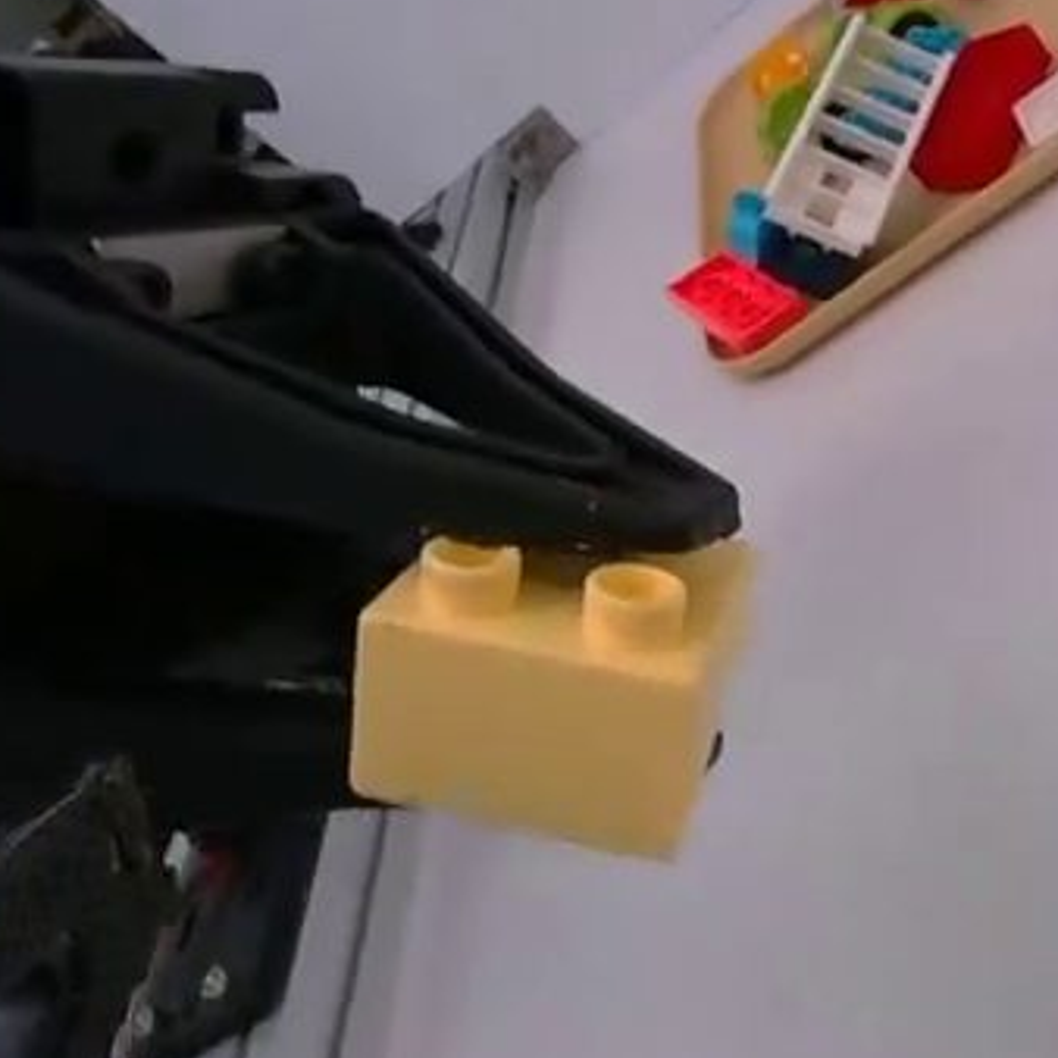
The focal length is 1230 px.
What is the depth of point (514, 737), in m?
0.11
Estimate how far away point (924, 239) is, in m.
0.44
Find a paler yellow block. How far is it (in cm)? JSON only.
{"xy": [536, 693], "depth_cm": 11.2}
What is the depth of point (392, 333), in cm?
16.2
